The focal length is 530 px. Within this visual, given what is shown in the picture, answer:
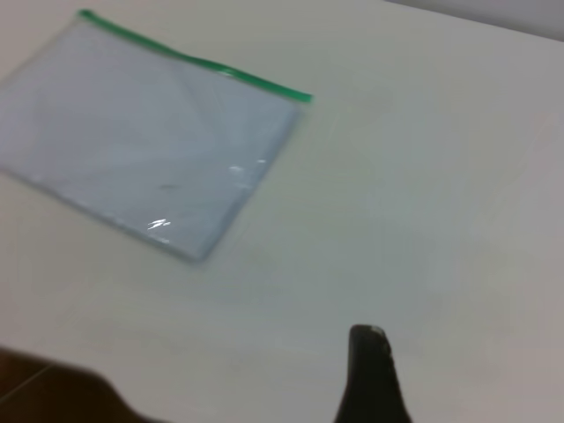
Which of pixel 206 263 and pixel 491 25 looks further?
pixel 491 25

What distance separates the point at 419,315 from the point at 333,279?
0.083 m

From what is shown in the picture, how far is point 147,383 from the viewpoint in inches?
17.44

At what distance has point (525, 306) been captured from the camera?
503mm

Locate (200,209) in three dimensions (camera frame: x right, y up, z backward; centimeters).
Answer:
(-7.6, 0.7, -53.2)

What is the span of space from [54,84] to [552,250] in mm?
555

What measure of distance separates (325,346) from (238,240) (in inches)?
5.13

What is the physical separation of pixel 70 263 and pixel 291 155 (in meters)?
0.244

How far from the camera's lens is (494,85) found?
2.126 ft

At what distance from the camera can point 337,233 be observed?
1.734 ft

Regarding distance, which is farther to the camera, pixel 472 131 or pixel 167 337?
pixel 472 131

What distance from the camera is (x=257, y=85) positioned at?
2.038 feet

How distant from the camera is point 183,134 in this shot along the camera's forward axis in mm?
577

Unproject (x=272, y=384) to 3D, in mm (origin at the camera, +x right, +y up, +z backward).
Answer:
(-4, -141, -449)

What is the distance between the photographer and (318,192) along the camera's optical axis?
21.73 inches

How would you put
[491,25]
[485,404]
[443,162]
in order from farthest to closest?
[491,25]
[443,162]
[485,404]

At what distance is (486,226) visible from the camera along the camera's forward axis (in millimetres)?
545

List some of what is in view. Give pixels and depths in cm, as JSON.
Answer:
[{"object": "bag", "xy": [140, 150], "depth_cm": 56.2}]
